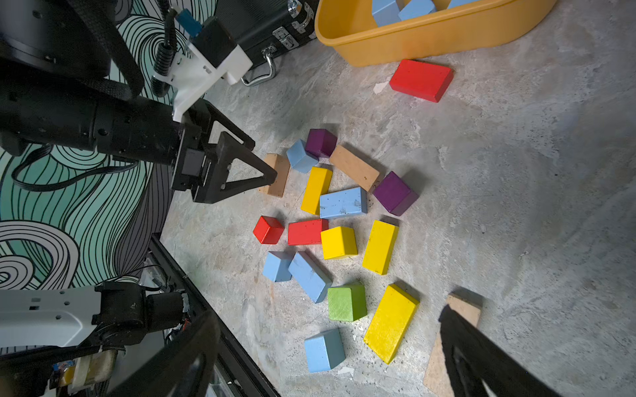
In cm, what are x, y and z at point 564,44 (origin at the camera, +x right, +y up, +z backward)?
(20.8, 12.2, -19.1)

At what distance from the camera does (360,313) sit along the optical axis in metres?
0.233

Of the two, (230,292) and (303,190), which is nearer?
(303,190)

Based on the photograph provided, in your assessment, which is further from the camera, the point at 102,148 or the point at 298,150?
the point at 298,150

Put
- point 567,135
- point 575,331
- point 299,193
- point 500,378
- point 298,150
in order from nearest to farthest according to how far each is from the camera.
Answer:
point 500,378 < point 575,331 < point 567,135 < point 298,150 < point 299,193

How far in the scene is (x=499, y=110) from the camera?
21.0 centimetres

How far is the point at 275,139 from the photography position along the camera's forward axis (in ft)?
1.294

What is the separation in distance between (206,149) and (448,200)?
0.785 feet

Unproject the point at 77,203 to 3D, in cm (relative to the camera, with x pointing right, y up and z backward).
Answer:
(-58.9, -1.7, -53.3)

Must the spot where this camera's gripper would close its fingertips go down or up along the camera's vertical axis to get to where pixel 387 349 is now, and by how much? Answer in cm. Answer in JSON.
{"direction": "down", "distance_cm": 8.5}

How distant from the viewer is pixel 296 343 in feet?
0.934

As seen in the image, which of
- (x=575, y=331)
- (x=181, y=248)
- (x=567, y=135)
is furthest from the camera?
(x=181, y=248)

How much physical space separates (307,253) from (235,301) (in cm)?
16.4

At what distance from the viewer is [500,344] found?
0.582 ft

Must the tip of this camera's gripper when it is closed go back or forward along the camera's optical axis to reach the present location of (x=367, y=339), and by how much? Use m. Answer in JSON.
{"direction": "forward", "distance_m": 0.127}

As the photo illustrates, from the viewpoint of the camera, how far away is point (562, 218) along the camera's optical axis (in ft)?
0.563

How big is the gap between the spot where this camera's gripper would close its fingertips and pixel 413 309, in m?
0.145

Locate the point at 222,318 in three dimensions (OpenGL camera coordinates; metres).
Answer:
(-0.171, -0.193, -0.377)

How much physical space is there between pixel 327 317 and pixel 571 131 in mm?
283

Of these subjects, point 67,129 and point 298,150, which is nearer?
point 67,129

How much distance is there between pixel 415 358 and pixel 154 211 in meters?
0.731

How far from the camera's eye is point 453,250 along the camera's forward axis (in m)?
0.208

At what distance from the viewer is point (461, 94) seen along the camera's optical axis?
0.231 meters

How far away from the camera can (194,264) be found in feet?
1.532

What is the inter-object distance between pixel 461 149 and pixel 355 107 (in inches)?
5.66

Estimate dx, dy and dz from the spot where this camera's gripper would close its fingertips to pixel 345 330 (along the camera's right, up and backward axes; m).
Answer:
(0.025, -0.092, -0.158)

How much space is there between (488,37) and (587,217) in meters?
0.160
